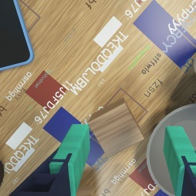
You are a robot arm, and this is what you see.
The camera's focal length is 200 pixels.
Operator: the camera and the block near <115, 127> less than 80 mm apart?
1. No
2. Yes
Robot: 1
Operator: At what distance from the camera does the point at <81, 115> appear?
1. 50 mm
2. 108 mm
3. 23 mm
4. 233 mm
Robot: 4
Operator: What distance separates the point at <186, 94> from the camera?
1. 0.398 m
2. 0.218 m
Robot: 2
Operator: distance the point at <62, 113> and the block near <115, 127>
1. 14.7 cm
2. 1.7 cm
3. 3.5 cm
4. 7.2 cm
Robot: 4
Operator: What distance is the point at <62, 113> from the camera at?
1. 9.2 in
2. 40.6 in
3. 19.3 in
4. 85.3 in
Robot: 1
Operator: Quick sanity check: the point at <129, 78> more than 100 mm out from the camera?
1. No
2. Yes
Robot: 2
